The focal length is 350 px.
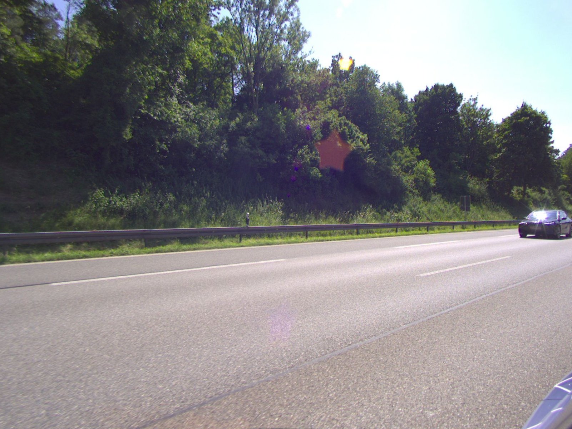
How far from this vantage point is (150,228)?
1541 cm

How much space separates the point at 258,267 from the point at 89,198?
402 inches

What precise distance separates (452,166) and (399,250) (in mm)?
40209

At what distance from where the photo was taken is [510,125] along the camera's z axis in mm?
51954

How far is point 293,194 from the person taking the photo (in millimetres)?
24940

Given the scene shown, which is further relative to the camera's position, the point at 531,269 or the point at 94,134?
the point at 94,134

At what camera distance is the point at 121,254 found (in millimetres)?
11324

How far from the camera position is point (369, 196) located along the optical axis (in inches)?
1244

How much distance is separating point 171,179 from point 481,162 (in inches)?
1930

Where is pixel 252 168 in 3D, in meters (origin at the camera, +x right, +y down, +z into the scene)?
(-2.49, -3.31, 26.49)

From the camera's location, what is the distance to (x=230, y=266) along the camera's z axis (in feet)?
30.3

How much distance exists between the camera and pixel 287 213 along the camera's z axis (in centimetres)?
2203

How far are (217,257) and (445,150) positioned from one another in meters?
44.1

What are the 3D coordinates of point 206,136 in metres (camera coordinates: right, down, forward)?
(-4.83, -4.56, 21.27)

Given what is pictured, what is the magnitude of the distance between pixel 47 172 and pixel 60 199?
2.25 meters

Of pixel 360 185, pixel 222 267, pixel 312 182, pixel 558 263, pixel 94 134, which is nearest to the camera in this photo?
pixel 222 267

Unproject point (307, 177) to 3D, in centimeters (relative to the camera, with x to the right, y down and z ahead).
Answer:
(161, -274, 2712)

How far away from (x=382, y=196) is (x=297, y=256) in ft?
76.2

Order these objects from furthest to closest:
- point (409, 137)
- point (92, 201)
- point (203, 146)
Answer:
point (409, 137), point (203, 146), point (92, 201)

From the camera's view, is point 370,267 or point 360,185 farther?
point 360,185

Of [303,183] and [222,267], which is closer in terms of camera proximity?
[222,267]

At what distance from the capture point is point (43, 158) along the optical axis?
1695 cm

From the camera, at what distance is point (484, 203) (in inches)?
1690
